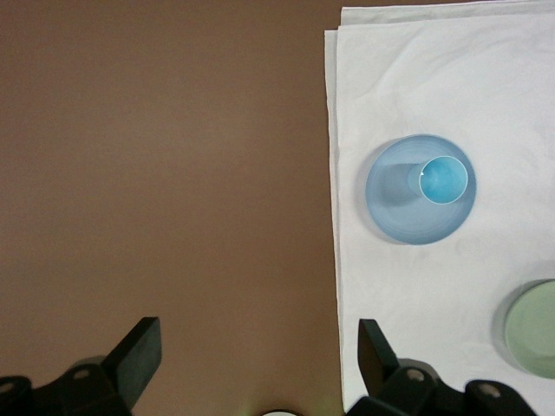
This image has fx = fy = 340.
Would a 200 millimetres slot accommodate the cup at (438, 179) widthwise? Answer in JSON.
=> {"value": true}
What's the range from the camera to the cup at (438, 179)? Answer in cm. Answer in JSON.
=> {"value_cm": 57.9}
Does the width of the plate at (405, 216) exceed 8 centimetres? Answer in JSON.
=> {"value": true}
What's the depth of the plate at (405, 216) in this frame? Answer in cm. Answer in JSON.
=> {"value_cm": 61.6}
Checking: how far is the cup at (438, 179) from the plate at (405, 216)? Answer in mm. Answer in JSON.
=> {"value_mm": 85}
